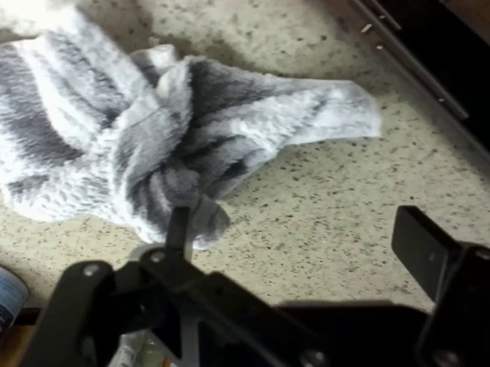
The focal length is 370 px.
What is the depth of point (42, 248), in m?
0.34
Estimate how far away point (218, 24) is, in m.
0.20
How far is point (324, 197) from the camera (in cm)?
26.9
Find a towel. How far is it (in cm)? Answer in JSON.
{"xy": [119, 135], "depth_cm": 18.5}
